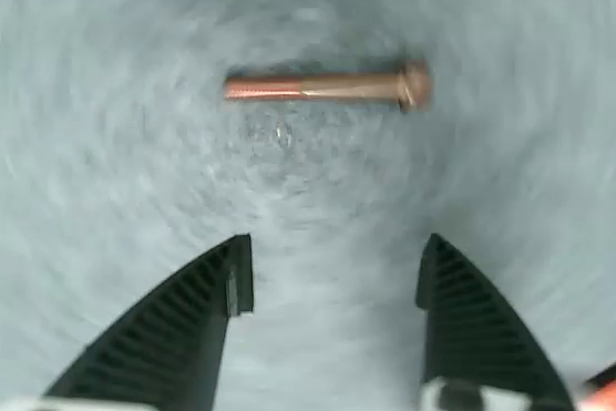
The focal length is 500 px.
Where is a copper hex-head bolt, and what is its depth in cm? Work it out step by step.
Pixel: (407, 86)
Endpoints: (237, 100), (431, 84)
Apparent size = sqrt((431 - 237)^2 + (100 - 84)^2) = 195 px
True size: about 6.5 cm
Distance = focal length * true size / apparent size = 500 * 6.5 / 195 = 16.7 cm
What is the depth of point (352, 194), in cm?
19.0
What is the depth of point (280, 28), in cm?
15.4
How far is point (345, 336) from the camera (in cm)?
22.9
